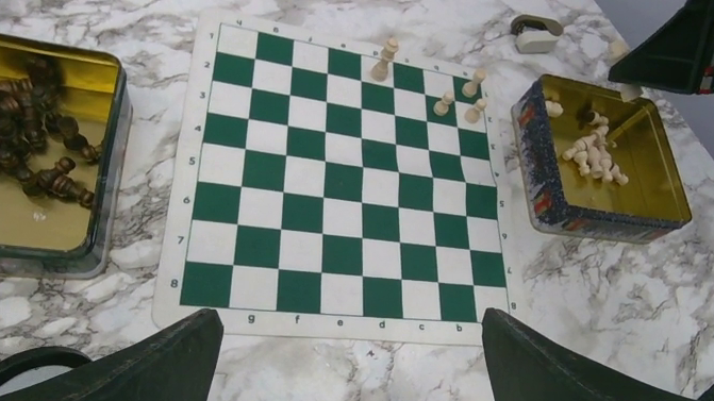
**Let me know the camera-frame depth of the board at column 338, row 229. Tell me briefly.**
Close to 0.422 metres.

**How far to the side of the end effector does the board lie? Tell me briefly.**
0.022 metres left.

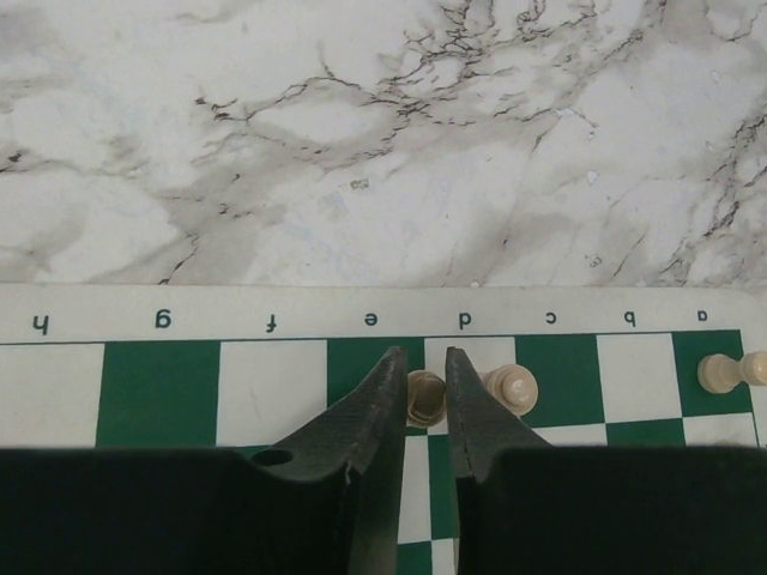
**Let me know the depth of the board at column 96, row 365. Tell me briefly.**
Close to 0.174 metres.

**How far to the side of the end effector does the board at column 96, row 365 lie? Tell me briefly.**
0.113 metres left.

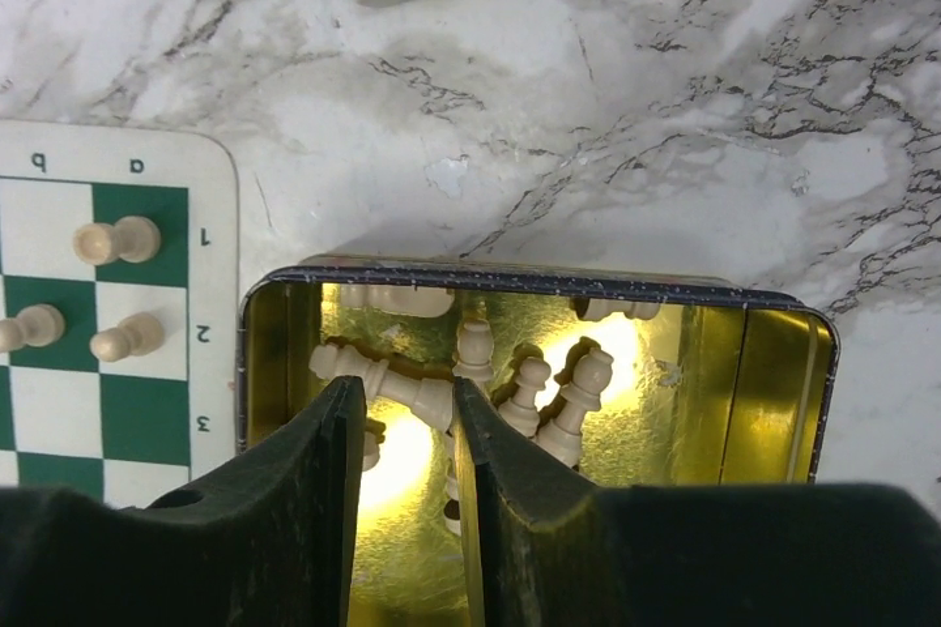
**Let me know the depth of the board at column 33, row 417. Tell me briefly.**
Close to 0.229 metres.

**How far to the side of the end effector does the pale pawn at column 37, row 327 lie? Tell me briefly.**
0.140 metres left.

